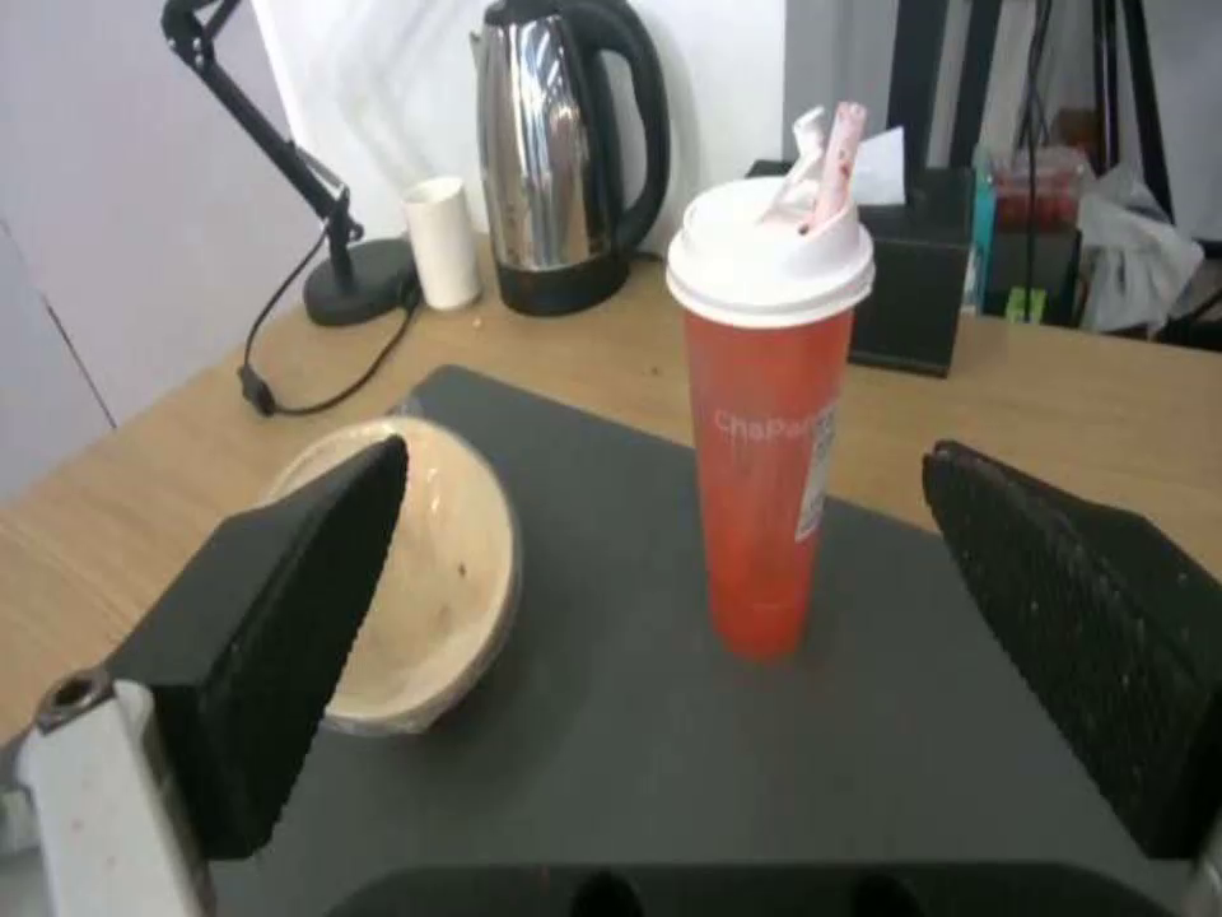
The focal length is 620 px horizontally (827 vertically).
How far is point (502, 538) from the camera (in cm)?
35.3
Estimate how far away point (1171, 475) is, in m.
0.408
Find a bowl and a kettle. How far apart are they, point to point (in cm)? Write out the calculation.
Bowl: pixel (443, 603), depth ~ 39.1 cm
Kettle: pixel (567, 237), depth ~ 63.8 cm
Offset in the image plane ~ 24.5 cm
Depth offset = 63.8 - 39.1 = 24.7 cm
Distance = sqrt(offset in the image plane**2 + depth offset**2) = sqrt(24.5**2 + 24.7**2) = 34.8 cm
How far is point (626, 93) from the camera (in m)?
0.641
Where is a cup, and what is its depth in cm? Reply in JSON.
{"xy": [770, 288], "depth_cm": 24.3}
